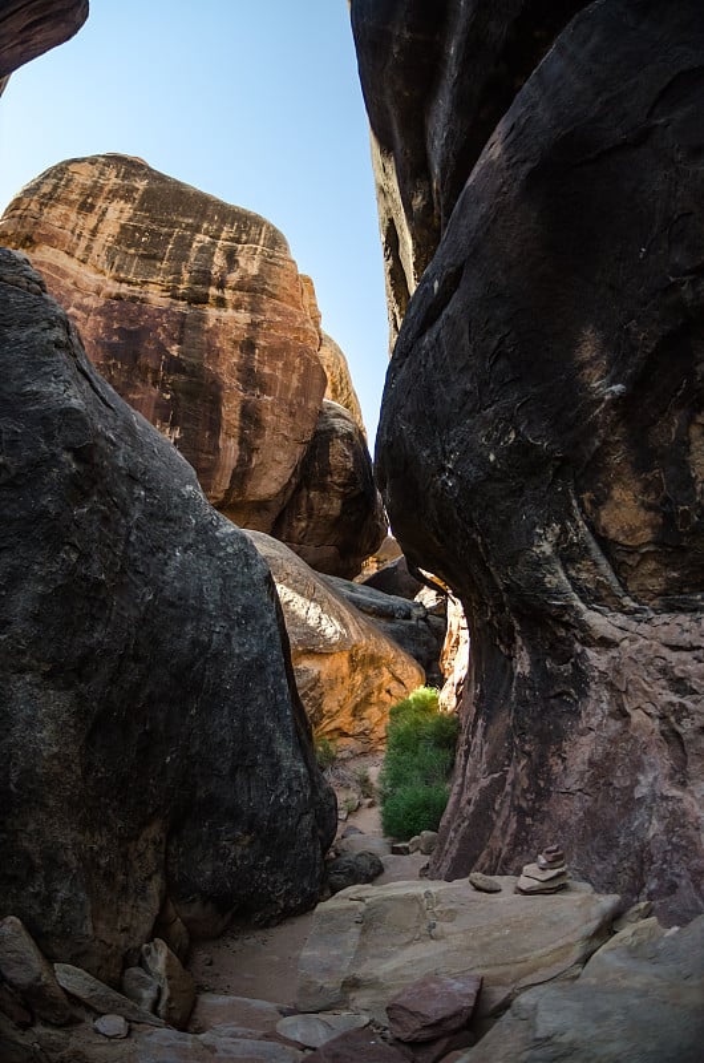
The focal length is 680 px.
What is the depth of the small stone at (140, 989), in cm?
383.4
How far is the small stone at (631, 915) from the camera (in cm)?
371.3
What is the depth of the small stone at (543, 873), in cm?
423.8
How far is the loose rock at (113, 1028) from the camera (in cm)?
322.7
